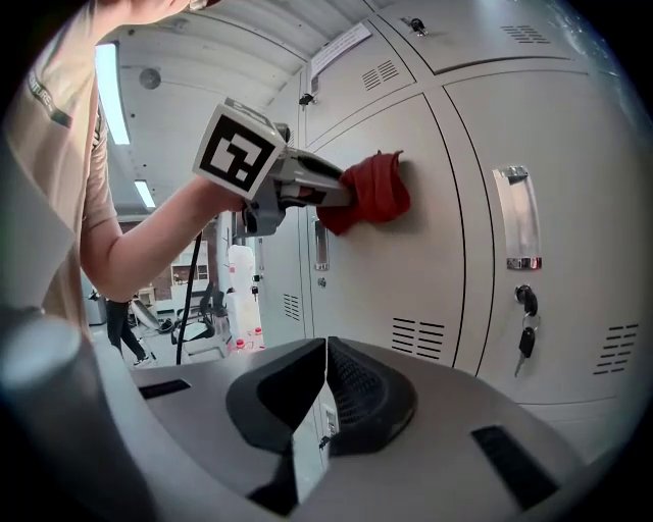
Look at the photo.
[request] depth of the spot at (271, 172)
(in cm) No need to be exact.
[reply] 13 cm
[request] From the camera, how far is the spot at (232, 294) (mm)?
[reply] 1383 mm
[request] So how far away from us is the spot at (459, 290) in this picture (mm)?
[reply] 138 mm
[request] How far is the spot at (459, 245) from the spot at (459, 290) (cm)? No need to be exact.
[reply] 5 cm
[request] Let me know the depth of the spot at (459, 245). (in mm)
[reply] 137 mm
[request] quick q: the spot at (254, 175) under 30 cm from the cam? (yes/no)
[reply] yes
